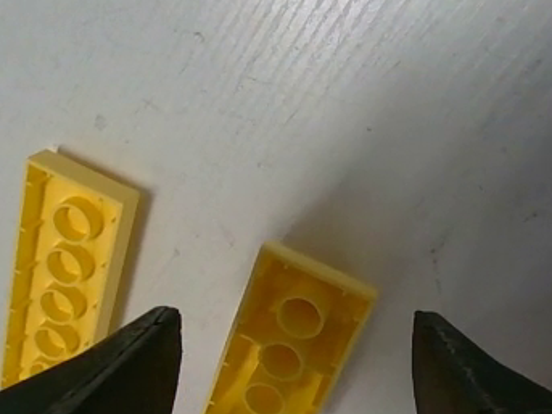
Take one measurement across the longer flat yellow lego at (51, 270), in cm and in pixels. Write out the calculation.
Real span: about 3.5 cm
Edge pixels: (14, 266), (121, 279)
Span in the image = sqrt((121 - 14)^2 + (279 - 266)^2) = 108 px
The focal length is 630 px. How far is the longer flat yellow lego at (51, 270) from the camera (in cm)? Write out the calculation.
Distance from the camera = focal length * real span / span in the image = 630 * 3.5 / 108 = 20.4 cm
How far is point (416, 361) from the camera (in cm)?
13.9
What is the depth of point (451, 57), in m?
0.149
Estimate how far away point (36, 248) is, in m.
0.196
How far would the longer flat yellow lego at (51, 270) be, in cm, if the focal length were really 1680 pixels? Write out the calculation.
Distance from the camera = focal length * real span / span in the image = 1680 * 3.5 / 108 = 54.4 cm
